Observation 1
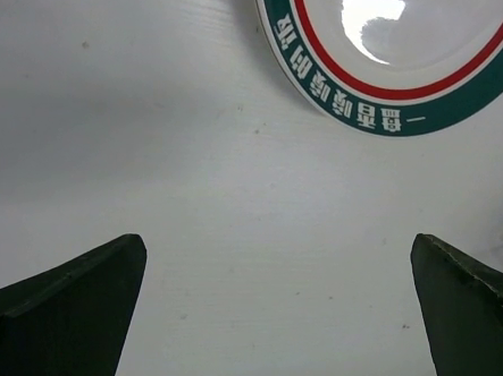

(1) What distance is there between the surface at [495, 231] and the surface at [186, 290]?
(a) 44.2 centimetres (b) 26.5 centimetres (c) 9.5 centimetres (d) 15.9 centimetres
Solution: b
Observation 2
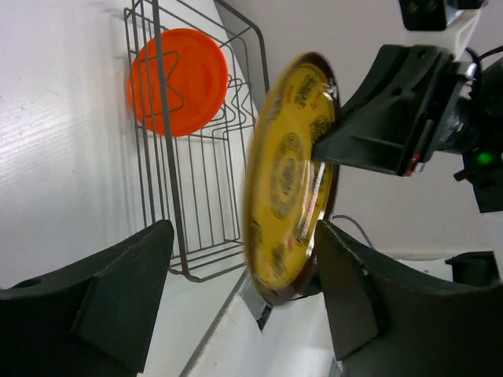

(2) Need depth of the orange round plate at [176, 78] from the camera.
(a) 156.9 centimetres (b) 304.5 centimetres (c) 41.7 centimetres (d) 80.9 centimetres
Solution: c
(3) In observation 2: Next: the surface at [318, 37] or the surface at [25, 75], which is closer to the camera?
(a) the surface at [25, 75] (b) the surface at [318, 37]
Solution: a
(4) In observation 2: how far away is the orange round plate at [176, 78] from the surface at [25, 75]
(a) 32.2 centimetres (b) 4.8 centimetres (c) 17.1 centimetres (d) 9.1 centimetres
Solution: c
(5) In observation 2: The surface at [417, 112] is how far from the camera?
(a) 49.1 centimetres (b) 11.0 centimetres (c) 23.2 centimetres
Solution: c
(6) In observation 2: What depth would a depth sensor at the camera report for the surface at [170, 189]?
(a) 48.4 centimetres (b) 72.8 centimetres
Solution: a
